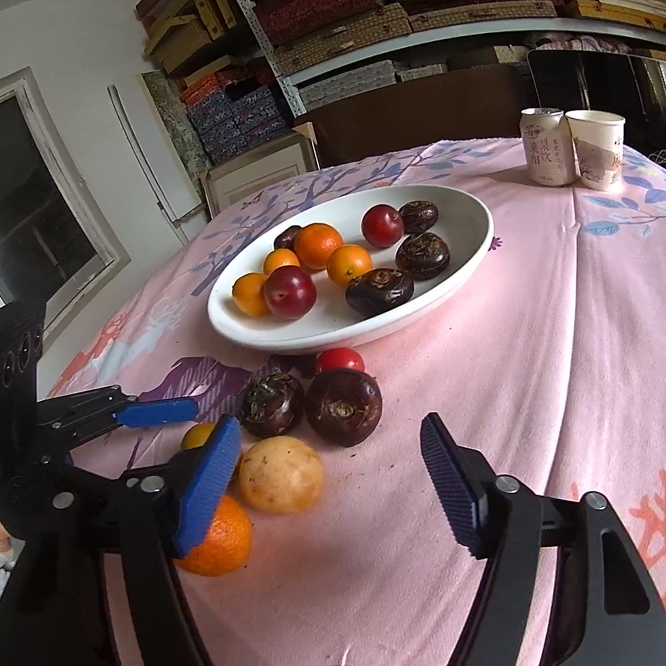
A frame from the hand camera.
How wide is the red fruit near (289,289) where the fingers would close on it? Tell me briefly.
In reality, the red fruit near (289,289) is 3.8 cm wide.

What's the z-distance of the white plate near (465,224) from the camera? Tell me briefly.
The white plate near (465,224) appears at a camera distance of 25.8 cm.

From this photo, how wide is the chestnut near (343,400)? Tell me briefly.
A grasp on the chestnut near (343,400) requires a jaw opening of about 4.0 cm.

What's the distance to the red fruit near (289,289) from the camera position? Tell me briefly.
In camera coordinates, the red fruit near (289,289) has a depth of 23.7 cm.

